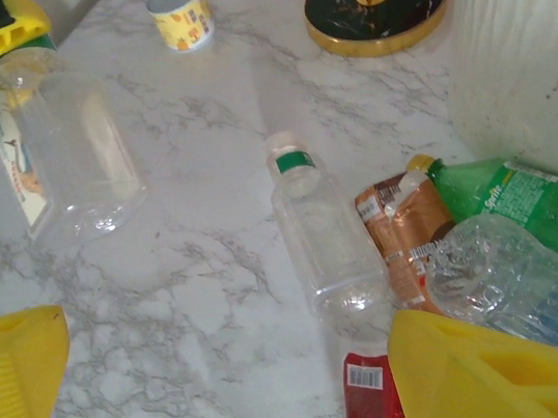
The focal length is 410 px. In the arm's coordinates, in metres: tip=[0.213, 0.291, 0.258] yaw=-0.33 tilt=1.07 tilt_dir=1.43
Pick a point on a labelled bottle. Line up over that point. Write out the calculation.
Labelled bottle: pixel (337, 261)
Spot straight below the gripper: (339, 414)
Offset right in the image ≈ 0.017 m
Offset up in the image ≈ 0.085 m
Image right, in the arm's axes = (cos(yaw), sin(yaw)) = (cos(-0.33), sin(-0.33)) = (0.946, -0.324)
Image up, in the arm's axes = (-sin(yaw), cos(yaw)) = (0.324, 0.946)
Move = offset right × image right + offset up × image up = 0.017 × (0.946, -0.324) + 0.085 × (0.324, 0.946) = (0.044, 0.075) m
Target = tip + move = (0.213, 0.291) + (0.044, 0.075) = (0.257, 0.366) m
Distance to move = √(0.044² + 0.075²) = 0.087 m
Lined up before moving (within 0.02 m)? 0.087 ≥ 0.02, so no
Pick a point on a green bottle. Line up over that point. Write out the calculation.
Green bottle: pixel (512, 190)
Spot straight below the gripper: (339, 414)
Offset right in the image ≈ 0.135 m
Offset up in the image ≈ 0.121 m
Image right, in the arm's axes = (cos(yaw), sin(yaw)) = (cos(-0.33), sin(-0.33)) = (0.946, -0.324)
Image up, in the arm's axes = (-sin(yaw), cos(yaw)) = (0.324, 0.946)
Move = offset right × image right + offset up × image up = 0.135 × (0.946, -0.324) + 0.121 × (0.324, 0.946) = (0.167, 0.071) m
Target = tip + move = (0.213, 0.291) + (0.167, 0.071) = (0.380, 0.362) m
Distance to move = √(0.167² + 0.071²) = 0.181 m
Lined up before moving (within 0.02 m)? 0.181 ≥ 0.02, so no
